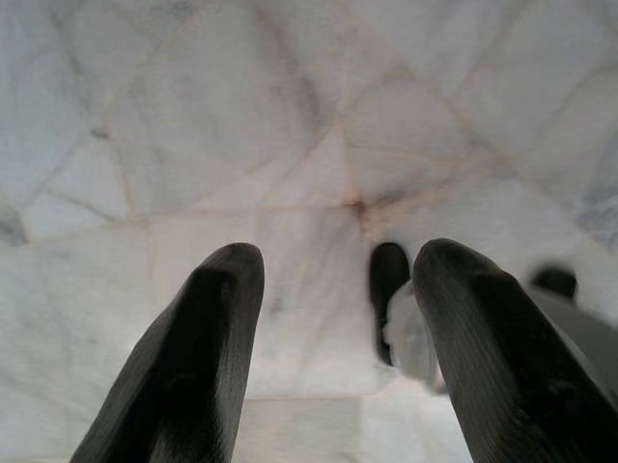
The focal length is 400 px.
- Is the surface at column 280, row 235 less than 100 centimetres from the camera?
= Yes.
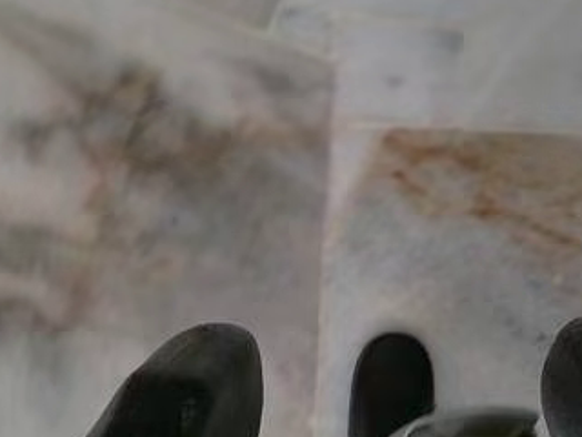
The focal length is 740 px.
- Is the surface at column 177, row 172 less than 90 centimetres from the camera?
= Yes.
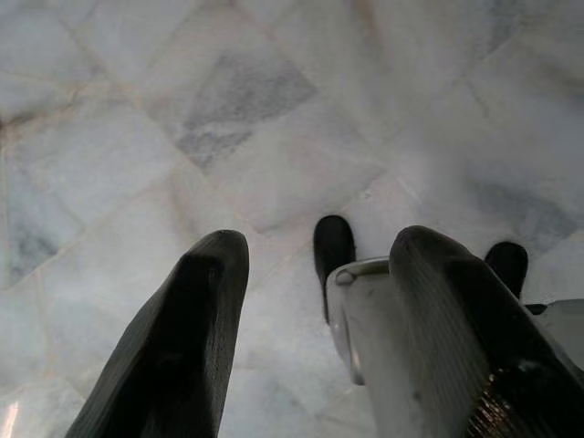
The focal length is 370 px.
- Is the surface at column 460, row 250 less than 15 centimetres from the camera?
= Yes.
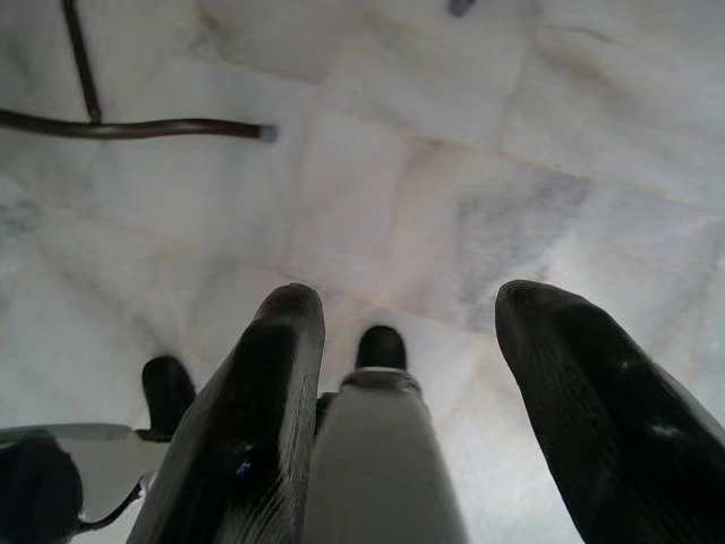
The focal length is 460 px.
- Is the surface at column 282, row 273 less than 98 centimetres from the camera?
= Yes.
